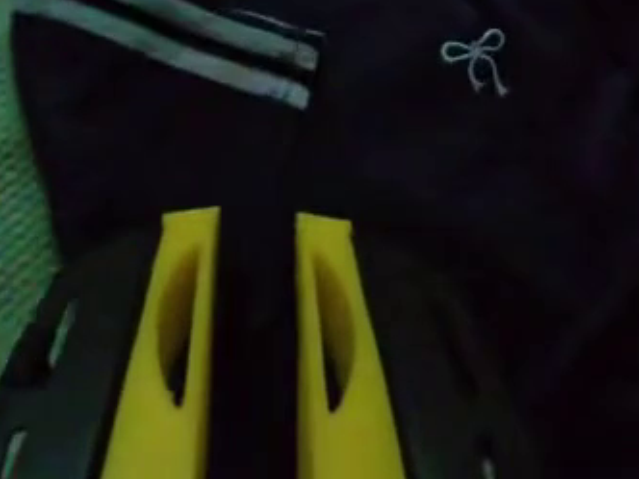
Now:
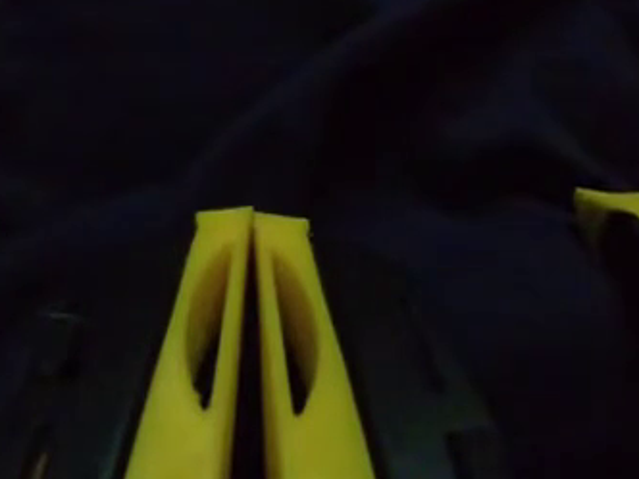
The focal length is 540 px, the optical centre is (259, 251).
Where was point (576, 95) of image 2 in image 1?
out of view
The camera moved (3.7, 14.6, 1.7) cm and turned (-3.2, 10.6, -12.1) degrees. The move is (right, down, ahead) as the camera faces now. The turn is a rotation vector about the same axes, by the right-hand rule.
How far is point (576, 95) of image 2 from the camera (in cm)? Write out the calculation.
In image 1: out of view, so can't triangulate
Depth ≈ 24.9 cm
